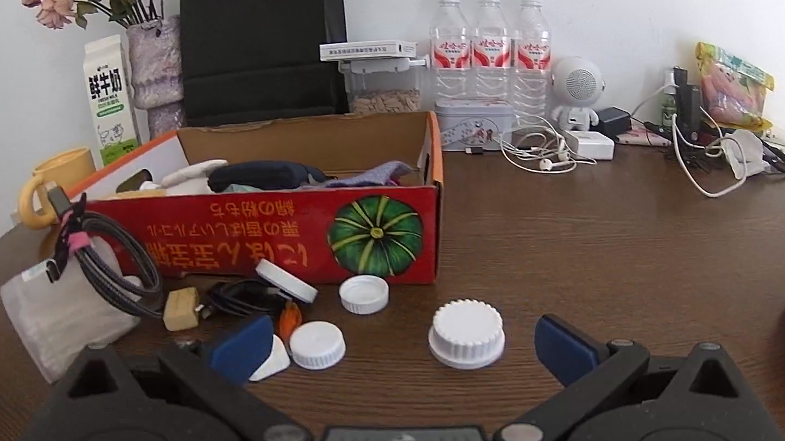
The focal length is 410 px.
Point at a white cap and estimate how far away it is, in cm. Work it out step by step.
Pixel: (466, 335)
Edges: (429, 334), (504, 334)
Apparent size = 504 - 429 = 75 px
Physical size ≈ 4.0 cm
Distance = focal length * physical size / apparent size = 410 * 4.0 / 75 = 21.9 cm
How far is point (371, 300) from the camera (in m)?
0.241
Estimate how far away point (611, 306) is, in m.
0.235
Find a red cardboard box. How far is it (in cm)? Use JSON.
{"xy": [321, 235], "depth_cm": 25.0}
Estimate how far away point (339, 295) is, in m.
0.259
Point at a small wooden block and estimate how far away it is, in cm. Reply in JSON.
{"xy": [179, 315], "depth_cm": 22.2}
